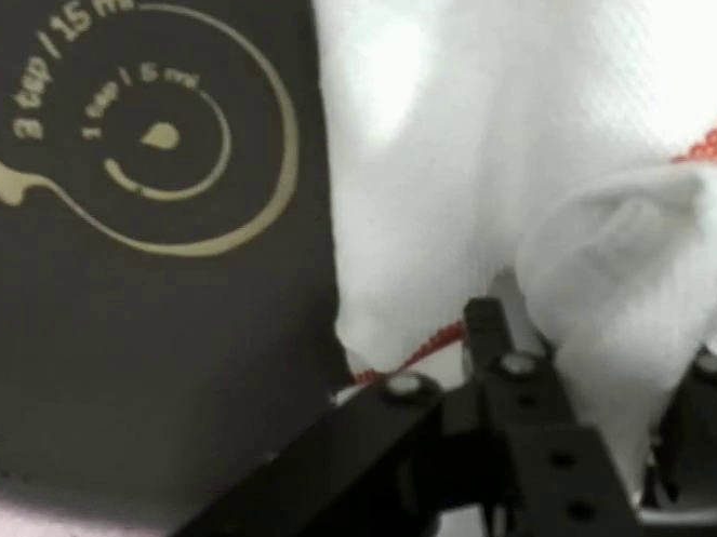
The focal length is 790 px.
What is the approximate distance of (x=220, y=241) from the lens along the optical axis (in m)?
0.181

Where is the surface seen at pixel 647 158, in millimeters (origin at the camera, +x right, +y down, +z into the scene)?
(50, -19, 134)

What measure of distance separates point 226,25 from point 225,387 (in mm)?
88

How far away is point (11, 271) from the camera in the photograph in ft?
0.610

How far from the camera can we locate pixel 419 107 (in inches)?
6.11

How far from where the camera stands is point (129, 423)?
205 millimetres

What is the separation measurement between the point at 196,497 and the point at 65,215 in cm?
8.4

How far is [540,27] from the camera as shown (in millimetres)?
139

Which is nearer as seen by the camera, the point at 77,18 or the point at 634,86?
the point at 634,86

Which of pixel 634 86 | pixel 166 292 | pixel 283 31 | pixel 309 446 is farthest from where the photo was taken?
pixel 166 292

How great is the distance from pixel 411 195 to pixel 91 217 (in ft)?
0.235

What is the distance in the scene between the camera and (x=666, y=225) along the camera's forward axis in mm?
128

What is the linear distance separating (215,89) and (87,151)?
0.031m

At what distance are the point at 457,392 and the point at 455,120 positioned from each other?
0.056 metres

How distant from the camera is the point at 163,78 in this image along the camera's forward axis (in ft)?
0.536

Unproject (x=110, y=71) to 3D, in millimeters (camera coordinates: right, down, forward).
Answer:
(-50, -40, 163)

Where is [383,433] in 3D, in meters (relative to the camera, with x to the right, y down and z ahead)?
(0.004, 0.023, 0.110)

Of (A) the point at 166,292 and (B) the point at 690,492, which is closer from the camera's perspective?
(B) the point at 690,492

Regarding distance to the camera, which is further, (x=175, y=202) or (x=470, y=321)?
(x=175, y=202)

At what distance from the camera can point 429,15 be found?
0.149 metres

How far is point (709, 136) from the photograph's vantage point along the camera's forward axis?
13.4cm

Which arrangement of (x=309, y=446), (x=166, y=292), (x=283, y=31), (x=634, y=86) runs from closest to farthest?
(x=309, y=446)
(x=634, y=86)
(x=283, y=31)
(x=166, y=292)

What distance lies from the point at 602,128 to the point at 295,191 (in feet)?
0.227
